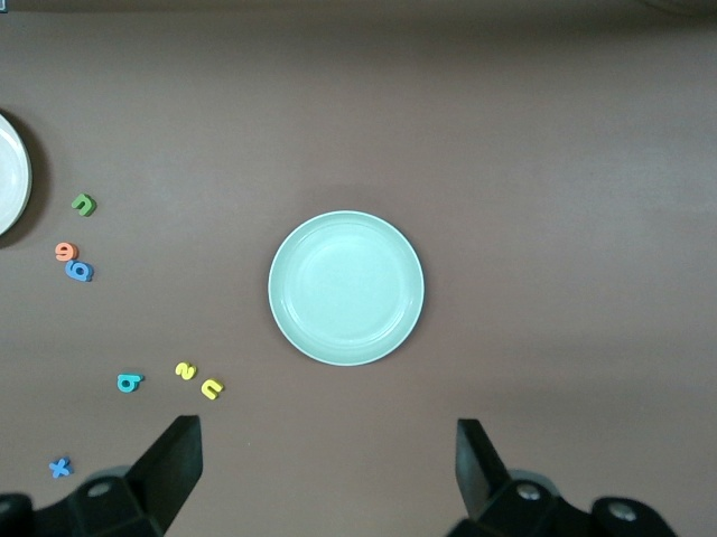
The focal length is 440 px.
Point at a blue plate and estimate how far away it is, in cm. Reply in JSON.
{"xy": [347, 274], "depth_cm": 57.3}
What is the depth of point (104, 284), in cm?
59.6
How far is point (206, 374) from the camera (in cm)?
59.5
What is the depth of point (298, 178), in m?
0.574
